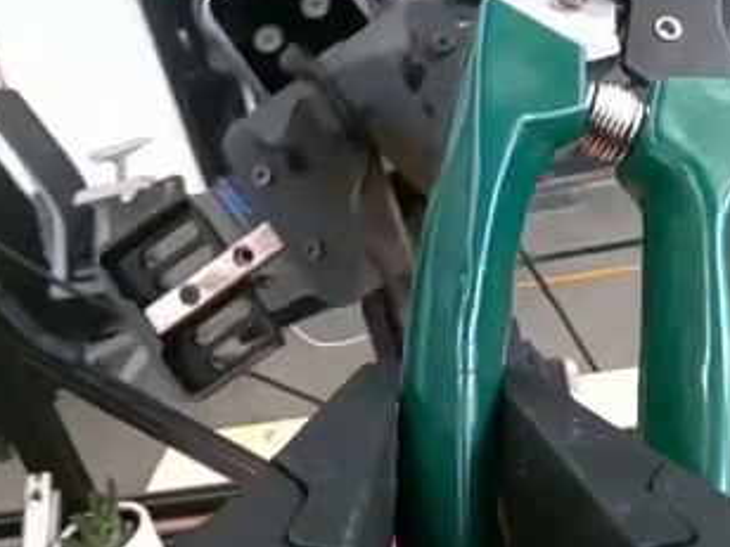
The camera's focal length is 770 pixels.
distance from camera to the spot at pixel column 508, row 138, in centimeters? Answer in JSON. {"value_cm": 10.8}
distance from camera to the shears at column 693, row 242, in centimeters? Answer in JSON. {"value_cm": 11.2}
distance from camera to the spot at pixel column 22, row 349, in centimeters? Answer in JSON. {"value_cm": 58.4}
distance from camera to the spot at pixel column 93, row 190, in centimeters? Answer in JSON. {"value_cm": 279.5}
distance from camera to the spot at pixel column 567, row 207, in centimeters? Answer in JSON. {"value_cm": 331.8}
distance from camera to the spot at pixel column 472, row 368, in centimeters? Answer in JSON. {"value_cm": 9.6}
